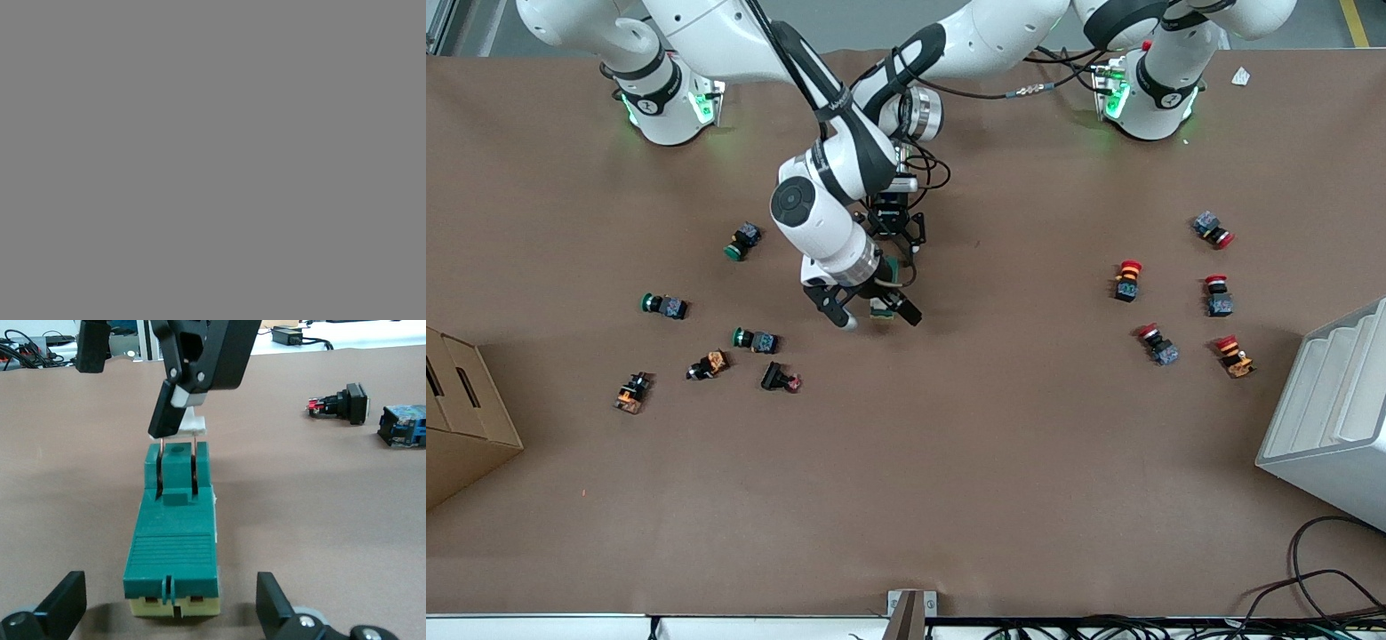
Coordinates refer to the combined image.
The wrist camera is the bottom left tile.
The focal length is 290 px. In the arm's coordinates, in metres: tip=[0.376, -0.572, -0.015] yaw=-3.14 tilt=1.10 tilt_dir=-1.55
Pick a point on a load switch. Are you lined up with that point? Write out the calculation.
Load switch: pixel (172, 532)
Spot straight below the gripper: (170, 588)
Offset right in the image ~ 0.004 m
Offset up in the image ~ 0.005 m
Image right, in the arm's axes = (cos(yaw), sin(yaw)) = (cos(-3.14), sin(-3.14)) = (-1.000, -0.002)
Image up, in the arm's axes = (-sin(yaw), cos(yaw)) = (0.002, -1.000)
Move = offset right * image right + offset up * image up = 0.004 * (-1.000, -0.002) + 0.005 * (0.002, -1.000) = (-0.004, -0.005) m
New position = tip + move = (0.376, -0.572) + (-0.004, -0.005) = (0.372, -0.577) m
Length of the move = sqrt((-0.004)**2 + (-0.005)**2) = 0.006 m
Lined up (within 0.02 m)? 0.006 < 0.02, so yes
